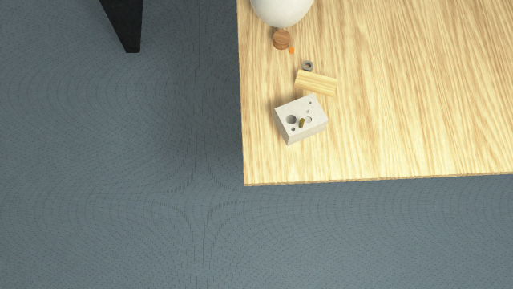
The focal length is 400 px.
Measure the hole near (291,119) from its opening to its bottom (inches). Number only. 1
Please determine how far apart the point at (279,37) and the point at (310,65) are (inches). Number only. 5
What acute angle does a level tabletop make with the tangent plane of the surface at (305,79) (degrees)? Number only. 0
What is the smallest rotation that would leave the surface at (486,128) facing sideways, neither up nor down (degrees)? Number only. 90
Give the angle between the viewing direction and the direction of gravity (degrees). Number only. 21
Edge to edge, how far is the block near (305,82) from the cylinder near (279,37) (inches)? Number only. 4
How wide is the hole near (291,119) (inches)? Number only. 1
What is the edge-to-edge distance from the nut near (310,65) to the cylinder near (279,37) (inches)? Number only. 3
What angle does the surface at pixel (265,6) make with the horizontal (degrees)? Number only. 87
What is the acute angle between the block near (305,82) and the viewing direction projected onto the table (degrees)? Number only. 74
